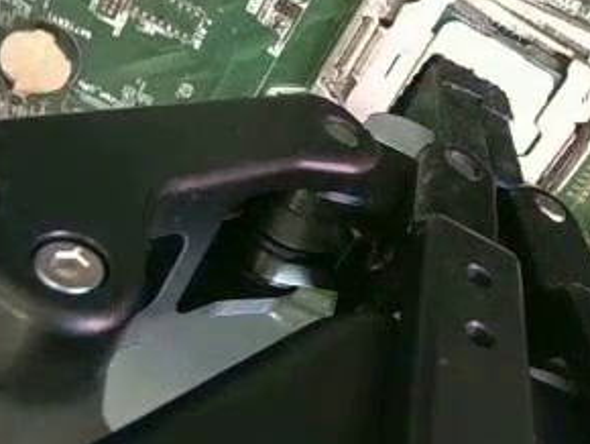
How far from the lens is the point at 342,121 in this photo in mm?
118

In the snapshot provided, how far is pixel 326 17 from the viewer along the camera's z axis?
0.765 feet

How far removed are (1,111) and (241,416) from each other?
206mm

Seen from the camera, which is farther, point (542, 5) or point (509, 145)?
point (542, 5)

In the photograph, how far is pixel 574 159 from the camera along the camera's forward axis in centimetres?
24.3

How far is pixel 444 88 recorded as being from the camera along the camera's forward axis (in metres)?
0.152

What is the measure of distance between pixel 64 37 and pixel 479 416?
0.199 metres

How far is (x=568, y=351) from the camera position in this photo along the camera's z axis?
0.098 metres

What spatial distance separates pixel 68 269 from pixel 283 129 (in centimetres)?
4.3

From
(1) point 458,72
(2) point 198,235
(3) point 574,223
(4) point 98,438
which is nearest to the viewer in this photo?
(4) point 98,438

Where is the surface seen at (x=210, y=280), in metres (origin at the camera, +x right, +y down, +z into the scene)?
(-0.011, 0.008, 0.113)

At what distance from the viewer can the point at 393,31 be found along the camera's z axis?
22.7cm

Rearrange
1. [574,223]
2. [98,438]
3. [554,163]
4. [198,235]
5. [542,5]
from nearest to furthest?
[98,438], [198,235], [574,223], [542,5], [554,163]

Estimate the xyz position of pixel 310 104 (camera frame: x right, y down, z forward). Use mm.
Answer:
(2, -17, 118)

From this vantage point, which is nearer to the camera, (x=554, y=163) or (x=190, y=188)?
(x=190, y=188)

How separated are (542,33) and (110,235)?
0.589 feet

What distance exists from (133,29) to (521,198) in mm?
149

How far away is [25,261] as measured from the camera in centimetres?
7.3

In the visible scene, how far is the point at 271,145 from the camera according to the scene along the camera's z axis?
0.346 feet

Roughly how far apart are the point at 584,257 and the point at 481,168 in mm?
23

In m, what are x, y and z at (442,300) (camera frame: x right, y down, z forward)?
(0.016, 0.008, 0.087)

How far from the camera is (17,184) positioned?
8.1 cm

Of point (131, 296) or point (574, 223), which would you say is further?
point (574, 223)
